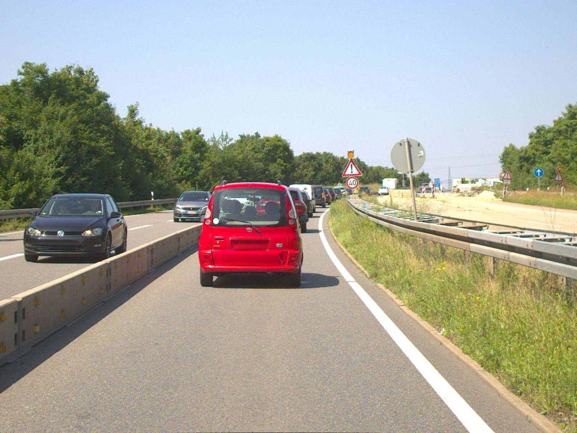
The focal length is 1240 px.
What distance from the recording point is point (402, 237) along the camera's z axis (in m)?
27.4

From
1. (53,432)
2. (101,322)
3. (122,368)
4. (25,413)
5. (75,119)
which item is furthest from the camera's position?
(75,119)

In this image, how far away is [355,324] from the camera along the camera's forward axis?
14.3 m

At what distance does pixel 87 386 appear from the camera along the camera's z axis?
9.67m

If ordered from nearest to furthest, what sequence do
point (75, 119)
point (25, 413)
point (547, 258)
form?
point (25, 413) → point (547, 258) → point (75, 119)

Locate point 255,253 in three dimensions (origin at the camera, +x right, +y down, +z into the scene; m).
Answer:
(-0.50, 0.57, 18.79)

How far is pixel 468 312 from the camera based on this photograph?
13.1m

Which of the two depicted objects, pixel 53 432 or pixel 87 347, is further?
pixel 87 347

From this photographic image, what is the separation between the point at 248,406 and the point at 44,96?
217 feet

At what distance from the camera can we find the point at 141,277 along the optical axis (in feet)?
62.9

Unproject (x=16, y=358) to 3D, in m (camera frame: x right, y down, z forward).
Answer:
(-2.36, 1.22, 10.68)

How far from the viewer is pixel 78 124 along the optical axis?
69505 mm

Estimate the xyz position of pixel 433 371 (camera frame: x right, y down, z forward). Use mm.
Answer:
(1234, 1311, 10567)

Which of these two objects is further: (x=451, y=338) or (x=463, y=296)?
(x=463, y=296)

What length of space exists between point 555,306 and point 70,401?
5.36 m

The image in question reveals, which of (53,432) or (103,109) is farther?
(103,109)

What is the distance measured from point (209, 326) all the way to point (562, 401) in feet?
21.5

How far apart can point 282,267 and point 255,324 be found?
4660 mm

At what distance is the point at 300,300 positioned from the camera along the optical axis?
17367 millimetres

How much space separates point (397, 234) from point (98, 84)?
1990 inches

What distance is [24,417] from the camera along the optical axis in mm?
8286

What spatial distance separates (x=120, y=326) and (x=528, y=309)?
4505 mm

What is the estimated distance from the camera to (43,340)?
1187cm
